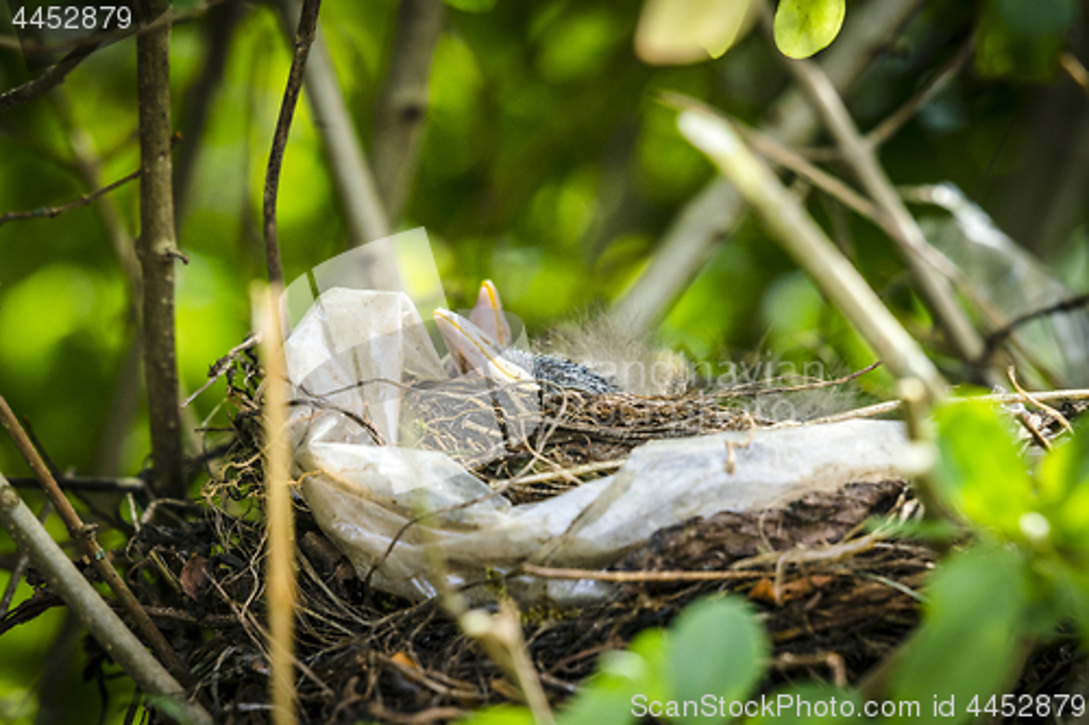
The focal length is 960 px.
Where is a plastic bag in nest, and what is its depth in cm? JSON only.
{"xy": [473, 519], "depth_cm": 19.7}
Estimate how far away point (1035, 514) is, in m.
0.129
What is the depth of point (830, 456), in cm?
20.0
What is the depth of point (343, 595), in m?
0.211
